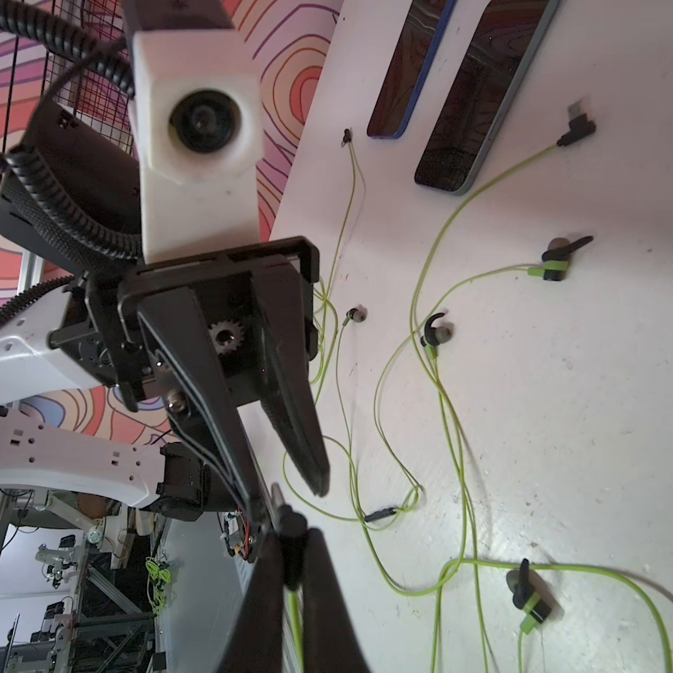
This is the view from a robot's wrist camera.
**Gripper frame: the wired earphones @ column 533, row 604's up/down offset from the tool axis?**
The wired earphones @ column 533, row 604 are 5 inches down.

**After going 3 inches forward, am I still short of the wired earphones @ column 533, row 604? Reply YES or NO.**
NO

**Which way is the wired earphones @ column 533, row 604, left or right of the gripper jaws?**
Right!

